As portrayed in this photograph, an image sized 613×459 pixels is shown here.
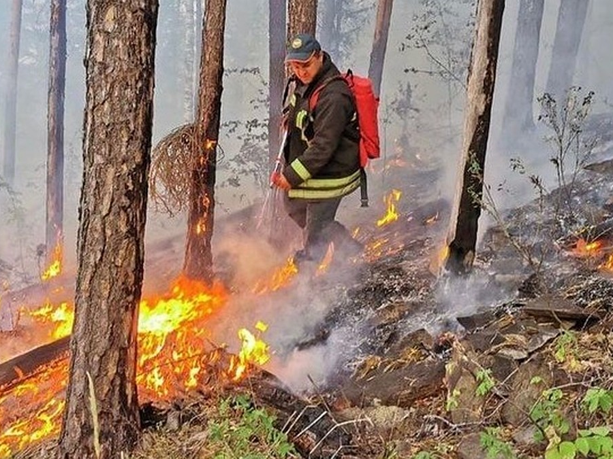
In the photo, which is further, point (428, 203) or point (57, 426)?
point (428, 203)

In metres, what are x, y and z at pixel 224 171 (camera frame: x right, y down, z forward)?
(-3.93, -2.77, 28.12)

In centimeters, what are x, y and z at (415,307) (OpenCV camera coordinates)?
(104, 75, 567)

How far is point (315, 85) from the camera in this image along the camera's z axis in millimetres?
5629

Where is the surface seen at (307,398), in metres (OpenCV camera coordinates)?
(0.01, 1.27, 4.43)

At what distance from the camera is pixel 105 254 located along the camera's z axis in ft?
11.5

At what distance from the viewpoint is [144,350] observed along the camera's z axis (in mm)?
4795

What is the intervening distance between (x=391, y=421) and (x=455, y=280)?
7.78 feet

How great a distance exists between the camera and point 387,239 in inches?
324

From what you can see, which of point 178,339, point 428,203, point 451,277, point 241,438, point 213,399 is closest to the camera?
point 241,438

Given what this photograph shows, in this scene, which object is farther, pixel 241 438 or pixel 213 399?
pixel 213 399

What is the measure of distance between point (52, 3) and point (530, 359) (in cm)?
1324

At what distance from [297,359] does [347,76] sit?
271cm

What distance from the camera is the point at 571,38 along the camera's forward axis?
19598 millimetres

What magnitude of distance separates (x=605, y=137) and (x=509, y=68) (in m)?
24.0

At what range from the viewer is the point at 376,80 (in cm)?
1566

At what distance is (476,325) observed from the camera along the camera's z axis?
4630 millimetres

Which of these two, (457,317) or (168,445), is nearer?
(168,445)

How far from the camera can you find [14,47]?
69.8 feet

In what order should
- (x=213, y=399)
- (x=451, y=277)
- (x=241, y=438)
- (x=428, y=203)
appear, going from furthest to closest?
(x=428, y=203) > (x=451, y=277) > (x=213, y=399) > (x=241, y=438)

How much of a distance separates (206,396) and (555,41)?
20.0 meters

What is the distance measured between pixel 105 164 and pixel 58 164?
36.4 ft

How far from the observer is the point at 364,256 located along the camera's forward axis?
716cm
